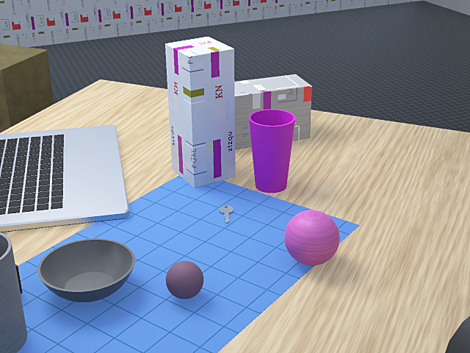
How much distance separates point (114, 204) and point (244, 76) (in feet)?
8.315

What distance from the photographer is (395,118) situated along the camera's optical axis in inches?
115.35

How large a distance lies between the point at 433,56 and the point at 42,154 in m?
2.968

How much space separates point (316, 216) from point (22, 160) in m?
0.514

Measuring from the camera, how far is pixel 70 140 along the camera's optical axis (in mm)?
1177

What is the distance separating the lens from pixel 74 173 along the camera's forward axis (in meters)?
1.062

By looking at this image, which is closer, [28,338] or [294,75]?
[28,338]

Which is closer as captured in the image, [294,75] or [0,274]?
[0,274]

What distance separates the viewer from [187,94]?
3.232 feet

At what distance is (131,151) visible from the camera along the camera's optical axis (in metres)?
1.162

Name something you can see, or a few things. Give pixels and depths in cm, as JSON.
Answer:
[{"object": "ball", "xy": [184, 279], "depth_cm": 77.4}, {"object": "key", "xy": [226, 212], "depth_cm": 97.1}]

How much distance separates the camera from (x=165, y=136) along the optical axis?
121.8cm

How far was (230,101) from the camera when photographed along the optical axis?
3.332 feet

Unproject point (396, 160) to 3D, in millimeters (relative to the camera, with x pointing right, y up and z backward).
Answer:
(256, 25, -1122)

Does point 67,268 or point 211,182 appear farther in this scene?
point 211,182

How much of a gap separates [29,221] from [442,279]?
20.87 inches

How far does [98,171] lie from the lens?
106.8 cm

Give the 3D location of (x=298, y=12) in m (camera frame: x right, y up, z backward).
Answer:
(0.408, 1.053, -4.529)
